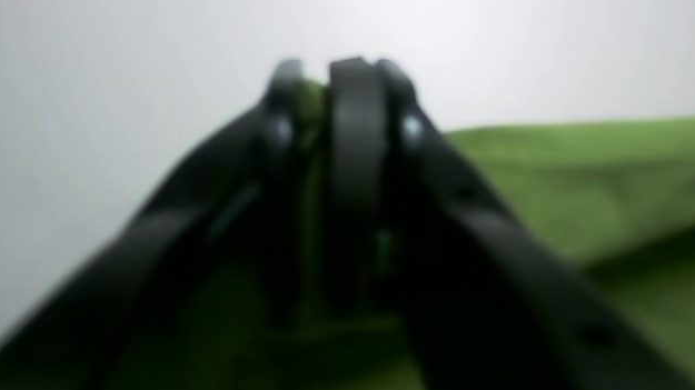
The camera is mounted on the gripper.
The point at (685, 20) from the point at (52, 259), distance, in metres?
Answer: 0.183 m
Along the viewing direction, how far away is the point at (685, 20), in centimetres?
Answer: 16.6 cm
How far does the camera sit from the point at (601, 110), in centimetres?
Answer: 16.3 cm
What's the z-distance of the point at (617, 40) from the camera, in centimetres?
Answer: 16.5 cm
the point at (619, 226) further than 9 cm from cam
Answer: Yes
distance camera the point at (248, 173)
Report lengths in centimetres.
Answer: 9.3 cm
